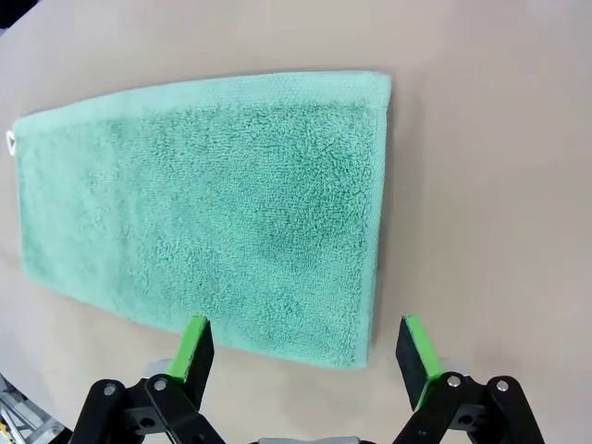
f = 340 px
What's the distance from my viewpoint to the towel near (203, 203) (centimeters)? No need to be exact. 21 cm
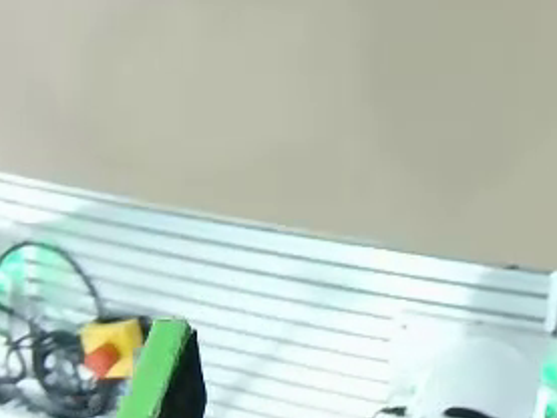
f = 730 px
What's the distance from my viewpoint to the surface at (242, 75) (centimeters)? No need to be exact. 74 cm
